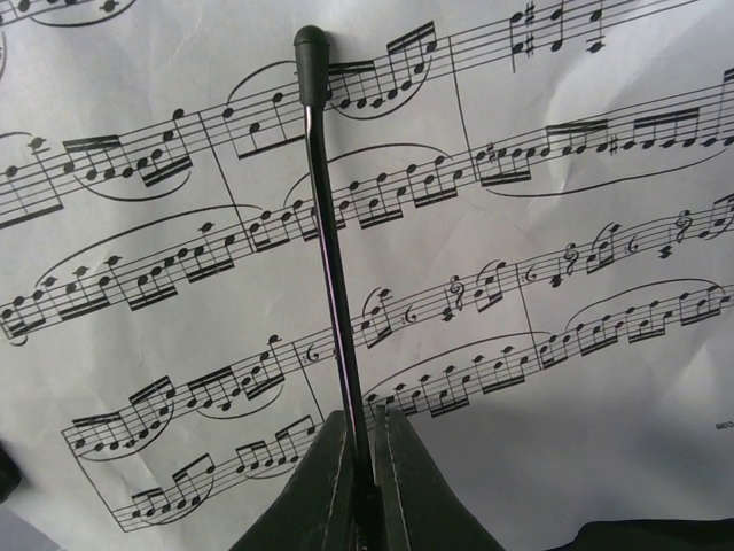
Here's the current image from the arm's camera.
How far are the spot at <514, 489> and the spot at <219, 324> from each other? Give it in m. 0.081 metres
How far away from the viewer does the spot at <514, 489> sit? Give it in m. 0.109 metres
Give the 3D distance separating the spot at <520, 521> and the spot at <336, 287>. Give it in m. 0.079 metres
